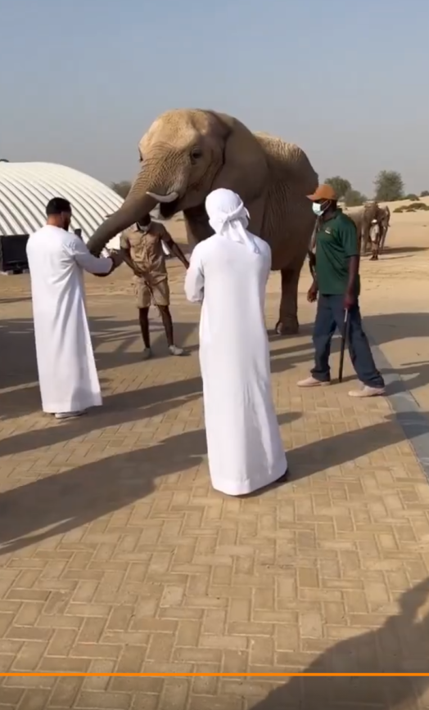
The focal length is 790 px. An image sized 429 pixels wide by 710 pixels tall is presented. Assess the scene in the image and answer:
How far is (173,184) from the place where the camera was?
27.4 feet

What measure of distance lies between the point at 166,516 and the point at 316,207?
3685 mm

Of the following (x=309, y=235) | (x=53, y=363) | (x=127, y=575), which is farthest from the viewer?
(x=309, y=235)

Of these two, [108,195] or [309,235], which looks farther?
[108,195]

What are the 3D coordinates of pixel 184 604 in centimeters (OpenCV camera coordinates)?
(-14, 116, 373)

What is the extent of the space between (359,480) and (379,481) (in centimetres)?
13

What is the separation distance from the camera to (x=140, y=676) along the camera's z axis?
3.16 metres

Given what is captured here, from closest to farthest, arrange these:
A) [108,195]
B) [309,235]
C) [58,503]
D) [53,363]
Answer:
[58,503]
[53,363]
[309,235]
[108,195]

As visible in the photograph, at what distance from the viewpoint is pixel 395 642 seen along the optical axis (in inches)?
134

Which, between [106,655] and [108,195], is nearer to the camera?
[106,655]

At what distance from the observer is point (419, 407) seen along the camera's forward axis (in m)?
7.14

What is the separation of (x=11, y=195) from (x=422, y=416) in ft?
87.2

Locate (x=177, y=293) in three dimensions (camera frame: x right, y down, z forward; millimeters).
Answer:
(-849, -1409, 17991)

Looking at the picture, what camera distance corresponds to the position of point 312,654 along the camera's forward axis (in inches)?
131

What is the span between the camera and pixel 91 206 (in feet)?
104

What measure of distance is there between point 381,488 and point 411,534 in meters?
0.70

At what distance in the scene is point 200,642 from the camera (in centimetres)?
342

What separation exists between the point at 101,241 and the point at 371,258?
19238 millimetres

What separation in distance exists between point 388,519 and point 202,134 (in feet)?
16.8

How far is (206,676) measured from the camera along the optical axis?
317cm

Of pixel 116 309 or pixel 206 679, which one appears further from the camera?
pixel 116 309

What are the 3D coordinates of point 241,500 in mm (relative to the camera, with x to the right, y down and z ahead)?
(168, 893, 4927)

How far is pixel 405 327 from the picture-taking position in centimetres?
1182
